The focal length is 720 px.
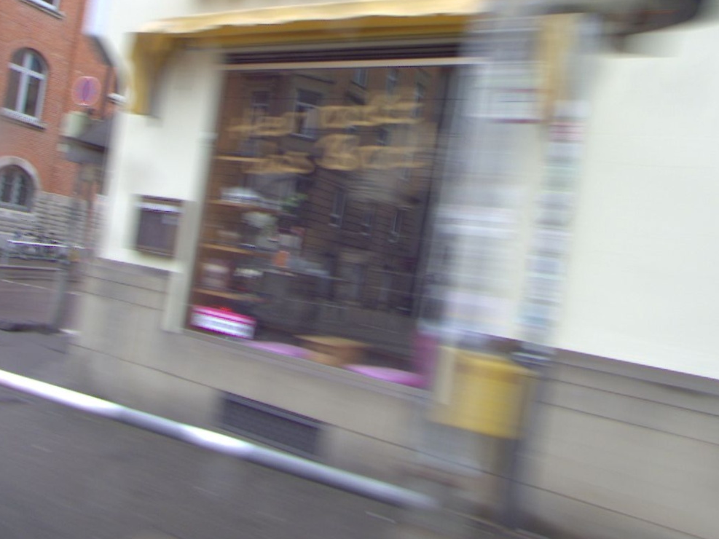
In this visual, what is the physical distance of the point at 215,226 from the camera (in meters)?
5.96

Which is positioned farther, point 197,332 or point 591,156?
point 197,332

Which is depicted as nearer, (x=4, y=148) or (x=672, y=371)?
(x=672, y=371)

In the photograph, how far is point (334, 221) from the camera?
1112 cm

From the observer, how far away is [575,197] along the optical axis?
428 cm

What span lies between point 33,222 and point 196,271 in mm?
24283

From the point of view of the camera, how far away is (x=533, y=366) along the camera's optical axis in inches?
162

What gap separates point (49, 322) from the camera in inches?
475

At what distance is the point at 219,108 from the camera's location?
5.82 meters

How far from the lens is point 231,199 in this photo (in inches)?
227

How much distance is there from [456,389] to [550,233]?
106cm

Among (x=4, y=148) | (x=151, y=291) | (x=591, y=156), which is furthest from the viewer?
(x=4, y=148)

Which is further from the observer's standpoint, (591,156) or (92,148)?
(92,148)

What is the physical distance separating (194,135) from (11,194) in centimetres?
2844

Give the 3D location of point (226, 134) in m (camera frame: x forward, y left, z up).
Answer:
(5.98, 1.11, 1.08)

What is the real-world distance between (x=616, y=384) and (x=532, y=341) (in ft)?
1.65

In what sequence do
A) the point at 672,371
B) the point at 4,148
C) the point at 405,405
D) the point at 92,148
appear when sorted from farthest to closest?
the point at 4,148, the point at 92,148, the point at 405,405, the point at 672,371

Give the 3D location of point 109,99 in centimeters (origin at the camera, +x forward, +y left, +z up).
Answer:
(2941, 1032, 674)

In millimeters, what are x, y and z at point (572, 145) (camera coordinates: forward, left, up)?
(4210, -1221, 687)

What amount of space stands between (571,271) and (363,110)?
181 centimetres

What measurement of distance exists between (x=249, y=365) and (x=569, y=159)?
2616 millimetres

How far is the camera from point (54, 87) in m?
27.4

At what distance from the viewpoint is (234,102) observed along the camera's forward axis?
5.99m
